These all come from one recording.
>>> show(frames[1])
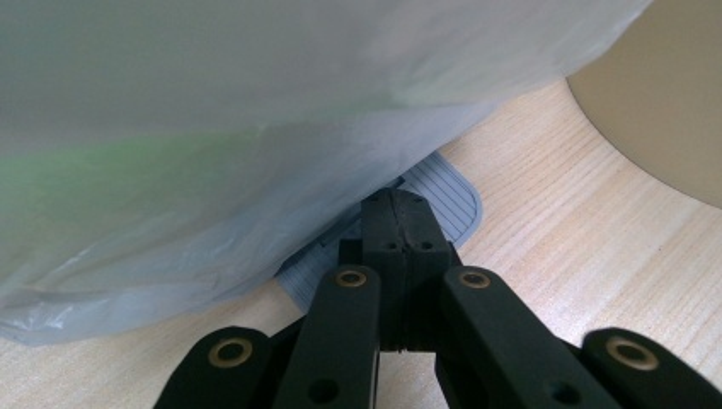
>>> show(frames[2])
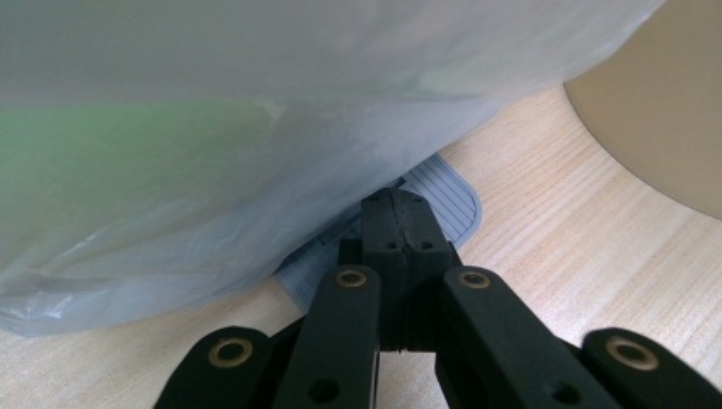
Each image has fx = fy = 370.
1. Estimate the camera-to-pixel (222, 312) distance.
The z-distance from the camera to pixel (222, 312) is 10cm.
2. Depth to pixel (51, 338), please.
Seen from the camera, pixel (51, 338) lies at a depth of 10cm.
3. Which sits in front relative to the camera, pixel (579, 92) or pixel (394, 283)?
The nearer to the camera, of pixel (579, 92) and pixel (394, 283), is pixel (394, 283).
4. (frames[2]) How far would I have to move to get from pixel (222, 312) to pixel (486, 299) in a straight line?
The direct distance between pixel (222, 312) and pixel (486, 299) works out to 7cm.
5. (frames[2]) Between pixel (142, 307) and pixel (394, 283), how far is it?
The vector from pixel (394, 283) to pixel (142, 307) has a length of 7cm.
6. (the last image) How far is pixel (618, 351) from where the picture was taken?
Looking through the camera, pixel (618, 351) is about 6cm away.
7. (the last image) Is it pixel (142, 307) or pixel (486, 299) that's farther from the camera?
Of pixel (142, 307) and pixel (486, 299), the more remote from the camera is pixel (142, 307).
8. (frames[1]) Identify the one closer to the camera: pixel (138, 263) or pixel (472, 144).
Comparing pixel (138, 263) and pixel (472, 144), the smaller distance from the camera belongs to pixel (138, 263).
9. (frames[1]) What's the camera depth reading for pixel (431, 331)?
The distance from the camera to pixel (431, 331) is 8cm.
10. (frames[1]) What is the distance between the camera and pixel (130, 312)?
Along the camera's viewing axis, pixel (130, 312) is 10cm out.
